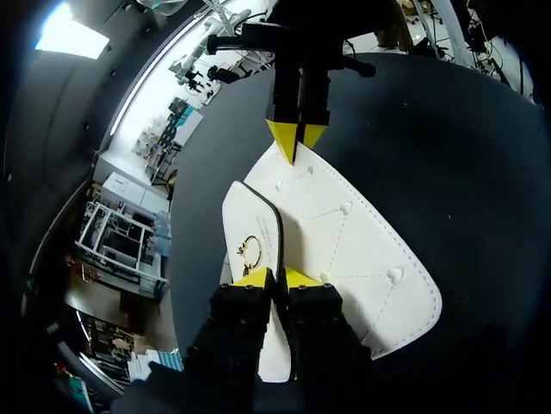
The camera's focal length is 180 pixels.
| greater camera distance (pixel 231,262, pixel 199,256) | Pixel 199,256. |
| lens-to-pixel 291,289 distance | 8 cm. |
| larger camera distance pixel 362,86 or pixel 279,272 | Pixel 362,86. |
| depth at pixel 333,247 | 11 cm. |
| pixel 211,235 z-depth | 33 cm. |
